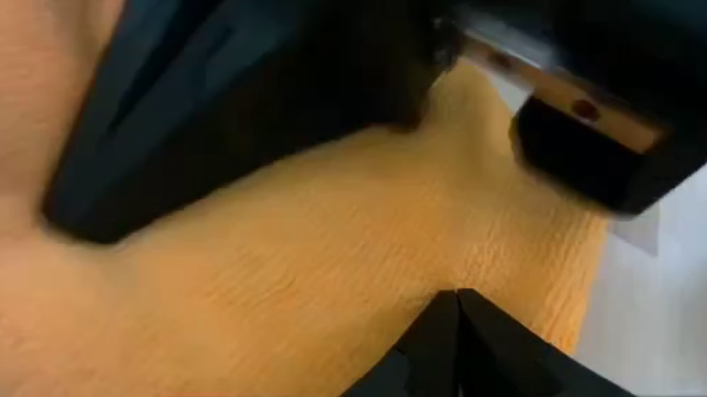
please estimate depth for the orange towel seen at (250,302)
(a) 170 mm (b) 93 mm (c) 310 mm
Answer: (b) 93 mm
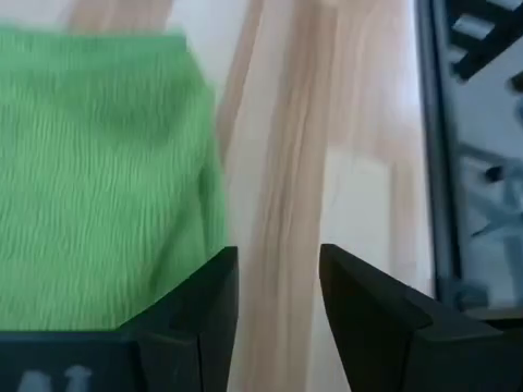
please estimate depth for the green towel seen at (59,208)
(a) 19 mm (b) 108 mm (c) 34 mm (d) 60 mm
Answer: (b) 108 mm
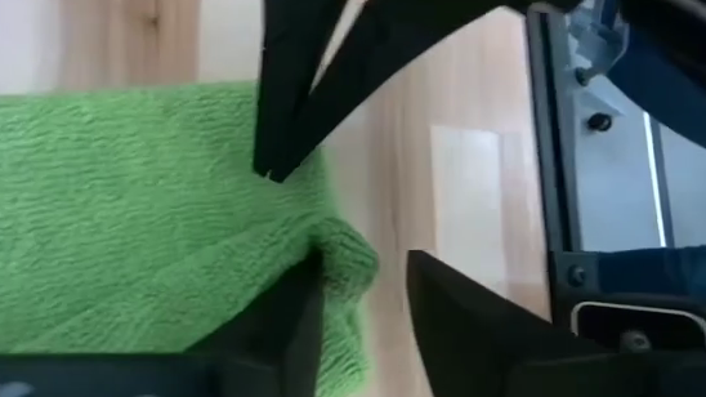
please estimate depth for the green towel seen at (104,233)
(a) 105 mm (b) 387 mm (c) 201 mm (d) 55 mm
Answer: (a) 105 mm
